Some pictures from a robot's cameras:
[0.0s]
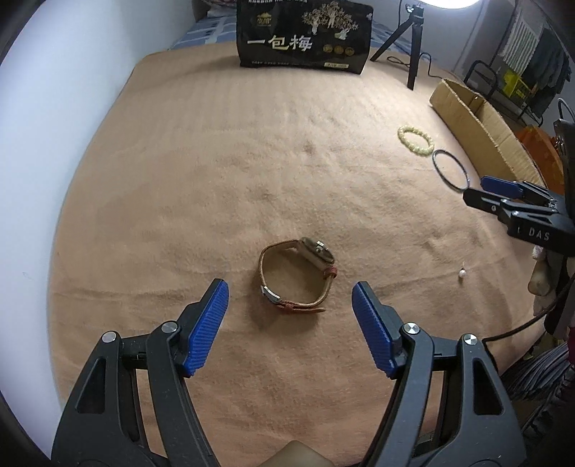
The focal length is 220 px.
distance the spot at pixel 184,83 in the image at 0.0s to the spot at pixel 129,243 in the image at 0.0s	0.288 meters
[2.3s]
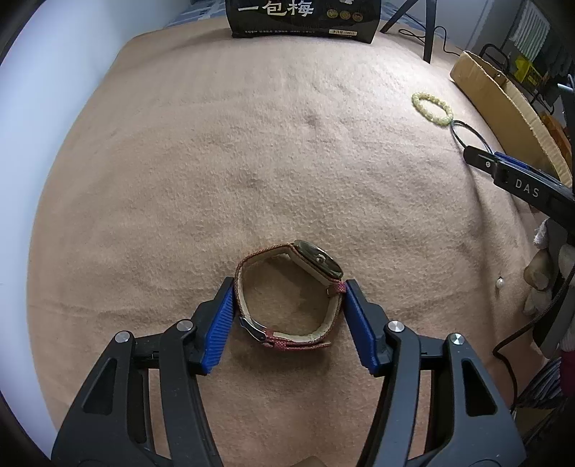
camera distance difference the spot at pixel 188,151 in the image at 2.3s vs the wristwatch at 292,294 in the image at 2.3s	0.033 meters
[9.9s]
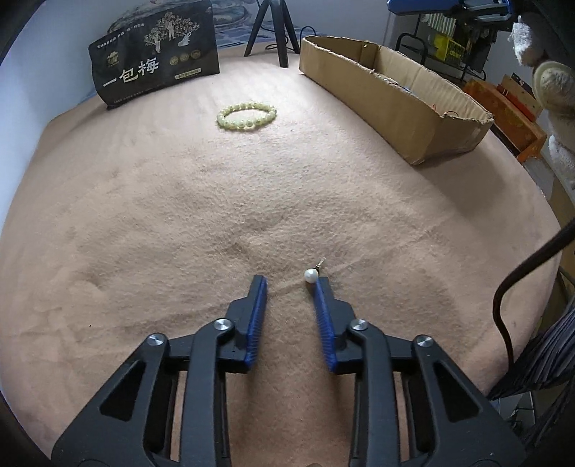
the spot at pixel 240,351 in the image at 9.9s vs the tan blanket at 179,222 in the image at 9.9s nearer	the spot at pixel 240,351 in the image at 9.9s
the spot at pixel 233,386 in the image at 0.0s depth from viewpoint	0.131 meters
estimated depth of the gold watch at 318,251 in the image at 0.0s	0.164 meters
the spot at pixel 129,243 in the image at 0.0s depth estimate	0.170 meters
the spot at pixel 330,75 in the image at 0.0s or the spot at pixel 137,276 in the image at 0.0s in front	the spot at pixel 137,276 in the image at 0.0s
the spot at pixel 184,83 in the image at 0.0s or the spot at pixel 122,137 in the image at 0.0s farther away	the spot at pixel 184,83 in the image at 0.0s
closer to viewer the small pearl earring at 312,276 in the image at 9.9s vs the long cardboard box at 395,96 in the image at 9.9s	the small pearl earring
